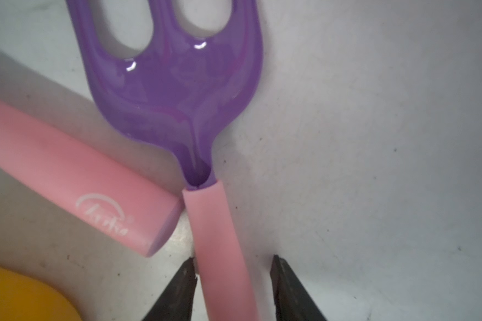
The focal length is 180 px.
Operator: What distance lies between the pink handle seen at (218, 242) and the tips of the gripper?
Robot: approx. 0.031 metres
